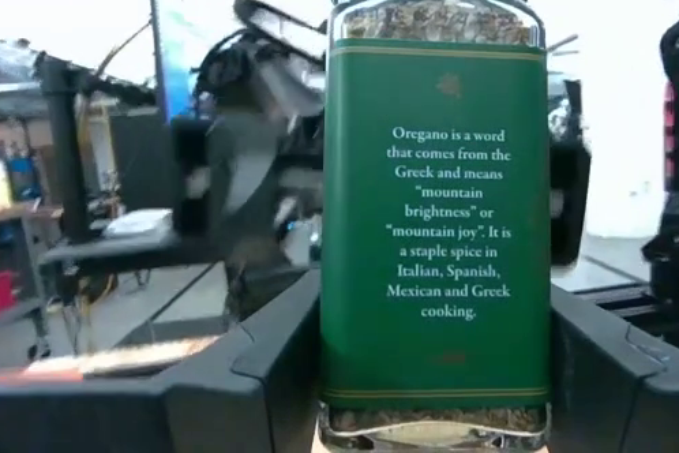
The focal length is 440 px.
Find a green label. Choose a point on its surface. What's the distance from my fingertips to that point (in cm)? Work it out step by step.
Where the fingertips would meet: at (422, 289), depth: about 11.0 cm
Green label: at (436, 295), depth: about 8.1 cm
Ahead = object depth - fingertip depth = 8.1 - 11.0 = -2.9 cm
Right of the fingertips: about 0.0 cm
Down from the fingertips: about -0.4 cm
Distance = sqrt(ahead^2 + right^2 + down^2) = sqrt((-2.9)^2 + 0.0^2 + (-0.4)^2) = 2.9 cm
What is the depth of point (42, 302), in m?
3.096
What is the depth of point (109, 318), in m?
3.591
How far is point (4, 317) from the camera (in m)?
2.783
